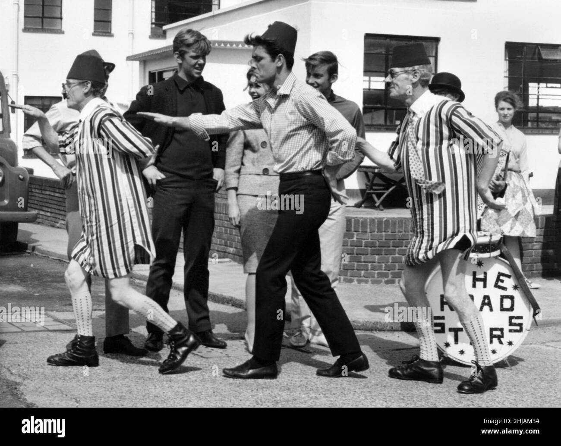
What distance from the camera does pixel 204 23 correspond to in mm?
19828

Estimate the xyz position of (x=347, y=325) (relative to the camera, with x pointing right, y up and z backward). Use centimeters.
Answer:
(41, -63, -572)

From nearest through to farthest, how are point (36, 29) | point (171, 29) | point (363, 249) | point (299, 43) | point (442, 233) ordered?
1. point (442, 233)
2. point (363, 249)
3. point (299, 43)
4. point (171, 29)
5. point (36, 29)

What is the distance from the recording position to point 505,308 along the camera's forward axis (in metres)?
6.09

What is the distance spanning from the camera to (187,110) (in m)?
6.62

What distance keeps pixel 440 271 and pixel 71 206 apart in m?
2.57

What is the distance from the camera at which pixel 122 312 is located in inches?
245

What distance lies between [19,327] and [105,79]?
7.21 ft

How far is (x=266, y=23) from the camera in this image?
17.4 m

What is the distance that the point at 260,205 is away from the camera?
645 cm

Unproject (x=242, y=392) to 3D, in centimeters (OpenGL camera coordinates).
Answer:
(-22, -97, -532)

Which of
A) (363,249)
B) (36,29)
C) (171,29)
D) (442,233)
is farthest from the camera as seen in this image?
(36,29)

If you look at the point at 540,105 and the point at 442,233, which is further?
the point at 540,105

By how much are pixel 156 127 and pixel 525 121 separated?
1194cm

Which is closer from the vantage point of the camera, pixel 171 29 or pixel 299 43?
pixel 299 43

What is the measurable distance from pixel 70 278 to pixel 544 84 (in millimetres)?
13173

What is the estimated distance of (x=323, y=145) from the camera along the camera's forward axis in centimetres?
563

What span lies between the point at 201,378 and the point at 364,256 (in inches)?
164

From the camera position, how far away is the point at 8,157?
1315 cm

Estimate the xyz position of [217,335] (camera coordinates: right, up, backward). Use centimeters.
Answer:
(-49, -87, -714)

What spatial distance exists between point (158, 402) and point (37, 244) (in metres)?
8.88

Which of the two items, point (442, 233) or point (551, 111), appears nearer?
point (442, 233)

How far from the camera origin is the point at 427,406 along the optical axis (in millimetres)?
5195
